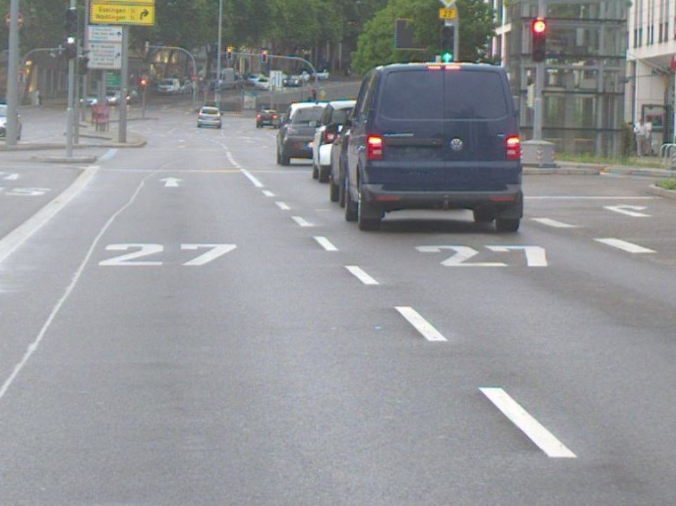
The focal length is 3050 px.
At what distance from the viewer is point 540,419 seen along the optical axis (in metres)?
14.9

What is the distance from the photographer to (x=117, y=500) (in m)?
11.9

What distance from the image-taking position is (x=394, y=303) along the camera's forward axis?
22.4 metres

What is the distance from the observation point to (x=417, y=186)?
3502cm

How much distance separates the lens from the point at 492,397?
52.2 feet

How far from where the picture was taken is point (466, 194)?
35011mm

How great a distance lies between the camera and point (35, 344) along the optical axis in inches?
735

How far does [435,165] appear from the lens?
35.0m
